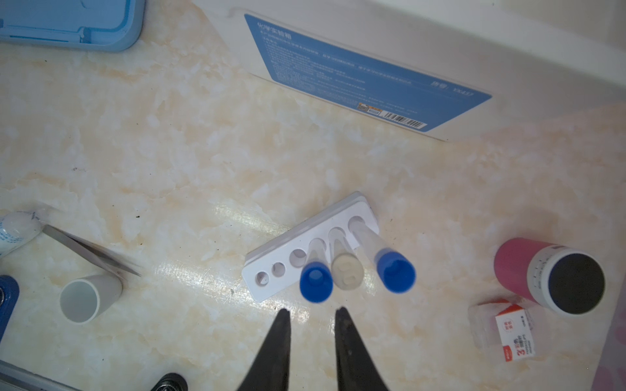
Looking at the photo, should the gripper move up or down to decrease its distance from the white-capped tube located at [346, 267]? Up
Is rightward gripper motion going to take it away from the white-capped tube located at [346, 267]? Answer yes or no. No
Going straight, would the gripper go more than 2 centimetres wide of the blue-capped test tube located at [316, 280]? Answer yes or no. No
